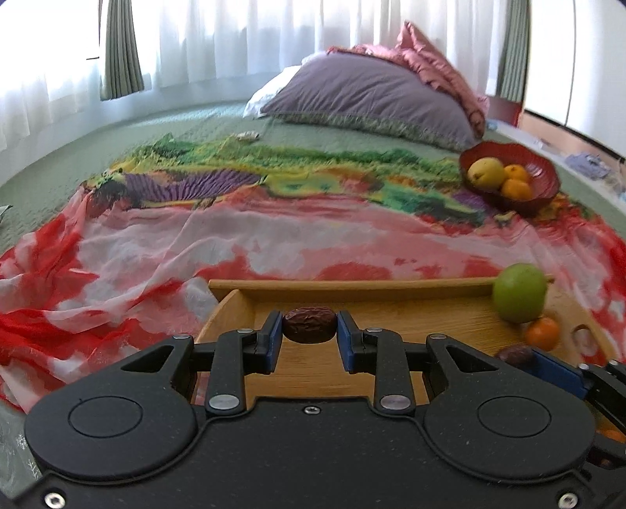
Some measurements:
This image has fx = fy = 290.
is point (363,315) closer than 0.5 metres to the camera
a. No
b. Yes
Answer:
b. Yes
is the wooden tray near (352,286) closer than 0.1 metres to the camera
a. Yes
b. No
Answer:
b. No
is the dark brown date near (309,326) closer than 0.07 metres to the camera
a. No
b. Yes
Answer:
a. No
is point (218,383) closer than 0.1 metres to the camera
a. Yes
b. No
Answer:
a. Yes
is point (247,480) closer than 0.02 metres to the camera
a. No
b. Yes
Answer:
a. No
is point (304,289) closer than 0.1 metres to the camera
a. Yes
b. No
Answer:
b. No
